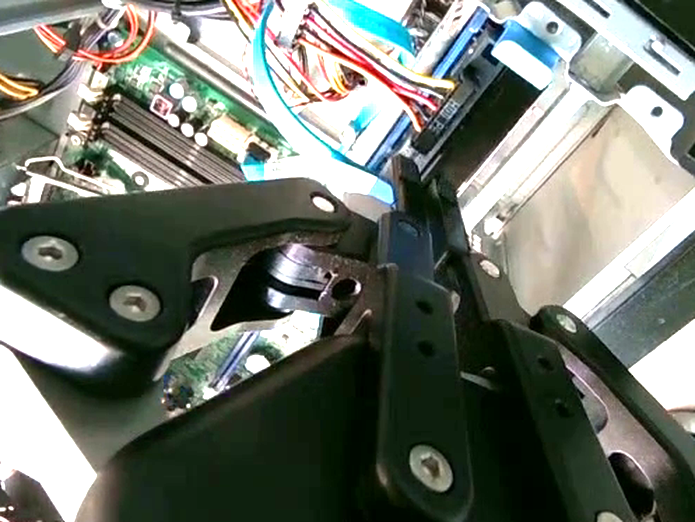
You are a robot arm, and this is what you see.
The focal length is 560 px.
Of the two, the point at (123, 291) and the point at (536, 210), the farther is the point at (536, 210).
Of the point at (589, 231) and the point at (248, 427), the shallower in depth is the point at (248, 427).
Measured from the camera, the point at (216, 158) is 32.6 centimetres away.
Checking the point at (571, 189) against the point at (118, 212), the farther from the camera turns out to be the point at (571, 189).
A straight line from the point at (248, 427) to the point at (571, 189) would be 24.0 centimetres long.
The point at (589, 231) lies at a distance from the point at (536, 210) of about 7.9 centimetres.
